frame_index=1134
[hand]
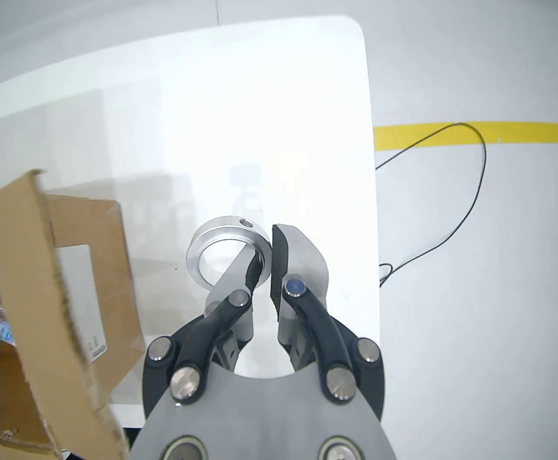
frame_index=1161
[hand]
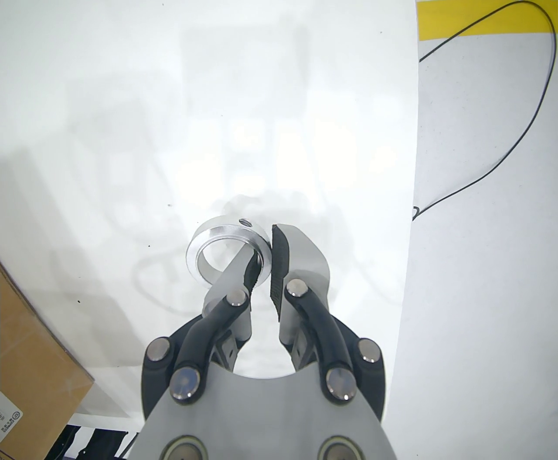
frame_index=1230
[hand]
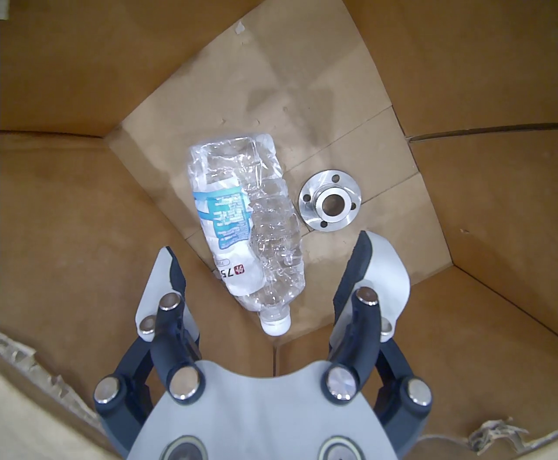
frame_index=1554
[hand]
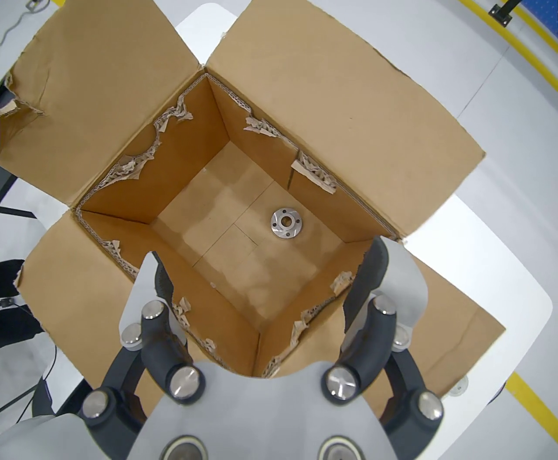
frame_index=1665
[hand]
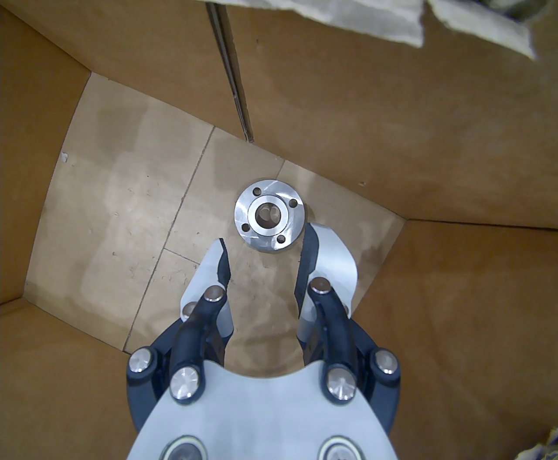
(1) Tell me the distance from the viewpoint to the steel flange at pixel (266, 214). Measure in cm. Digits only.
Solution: 17.2
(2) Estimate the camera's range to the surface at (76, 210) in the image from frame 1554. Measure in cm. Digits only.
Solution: 24.2
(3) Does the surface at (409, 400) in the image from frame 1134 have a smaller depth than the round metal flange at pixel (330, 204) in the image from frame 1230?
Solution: No.
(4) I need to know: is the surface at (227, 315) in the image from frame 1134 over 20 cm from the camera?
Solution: No.
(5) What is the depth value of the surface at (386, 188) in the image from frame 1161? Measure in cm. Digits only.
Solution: 13.2
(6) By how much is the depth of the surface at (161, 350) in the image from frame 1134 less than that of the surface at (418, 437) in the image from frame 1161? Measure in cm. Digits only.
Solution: 120.5
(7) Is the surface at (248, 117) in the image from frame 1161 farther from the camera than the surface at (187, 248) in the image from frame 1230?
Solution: No.
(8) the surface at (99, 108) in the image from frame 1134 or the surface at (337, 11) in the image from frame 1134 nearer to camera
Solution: surface at (99, 108) in the image from frame 1134
